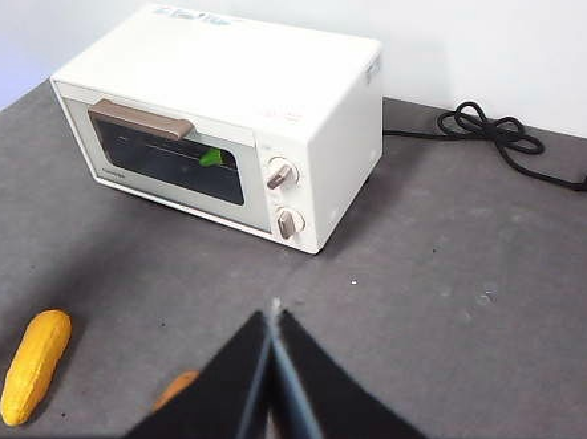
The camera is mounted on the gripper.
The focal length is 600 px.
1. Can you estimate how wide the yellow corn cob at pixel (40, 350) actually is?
4.5 cm.
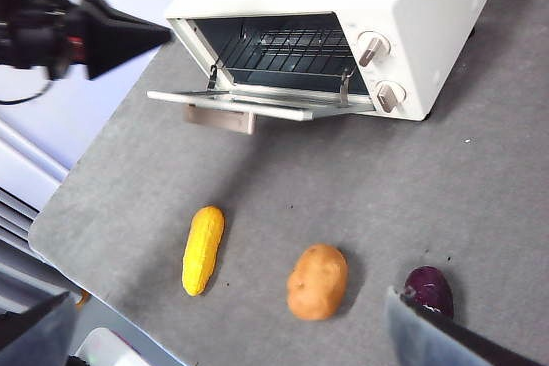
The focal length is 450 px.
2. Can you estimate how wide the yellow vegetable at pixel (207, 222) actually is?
4.4 cm.
